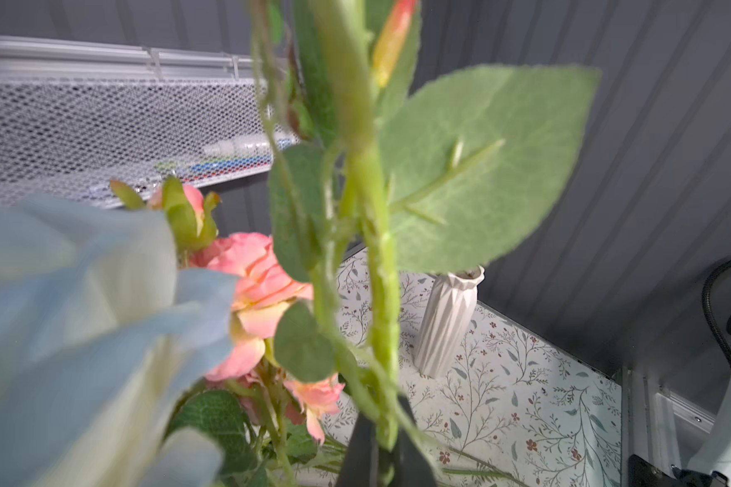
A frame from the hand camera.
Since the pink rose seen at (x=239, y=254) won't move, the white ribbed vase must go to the left in the image to meet it.
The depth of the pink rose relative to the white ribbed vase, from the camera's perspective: closer.
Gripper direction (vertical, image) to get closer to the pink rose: up.
